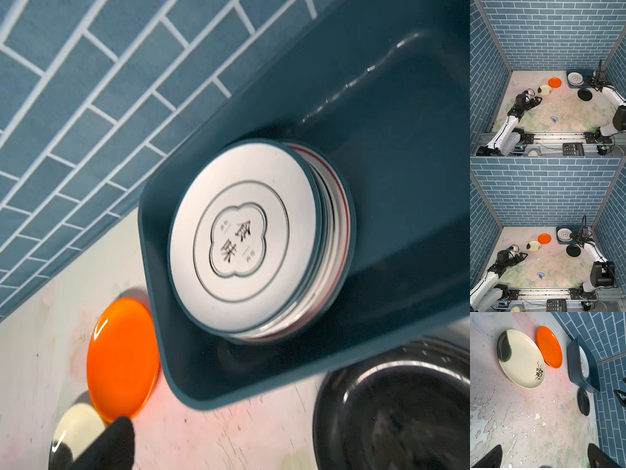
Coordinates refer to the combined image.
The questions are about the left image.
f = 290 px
<question>Say how the jaws should travel, in their own frame, to arrive at the dark teal plastic bin seen at (x=452, y=175).
[A] 17 centimeters right, 4 centimeters up, 18 centimeters forward
[B] 17 centimeters left, 4 centimeters up, 18 centimeters forward
[C] 17 centimeters left, 4 centimeters down, 18 centimeters forward
[D] 17 centimeters right, 4 centimeters down, 18 centimeters forward</question>
<answer>[A]</answer>
<question>I need to know whether the black plate seen at (x=438, y=431) is less than 40 centimeters from the hand's fingertips.
[A] Yes
[B] No</question>
<answer>[A]</answer>
